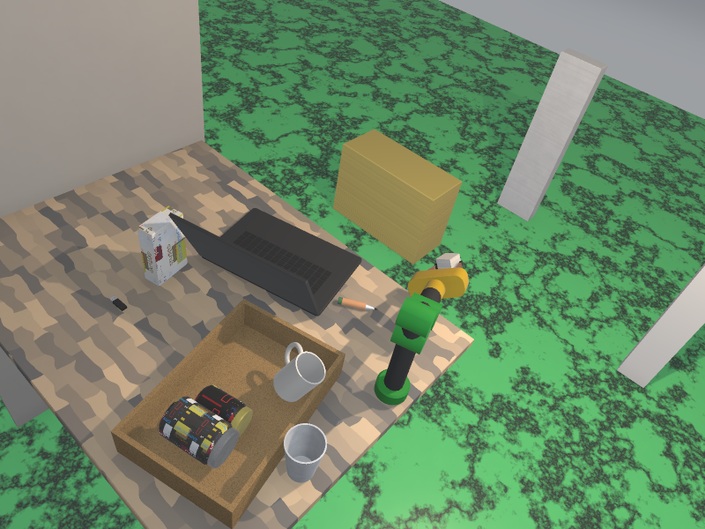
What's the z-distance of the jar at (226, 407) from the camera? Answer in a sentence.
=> The camera is 1026 millimeters from the jar at (226, 407).
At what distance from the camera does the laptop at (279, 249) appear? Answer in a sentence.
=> The camera is 1428 millimeters from the laptop at (279, 249).
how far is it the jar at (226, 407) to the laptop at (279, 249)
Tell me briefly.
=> 507 millimeters
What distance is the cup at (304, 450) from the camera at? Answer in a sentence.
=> It's 1040 millimeters away.
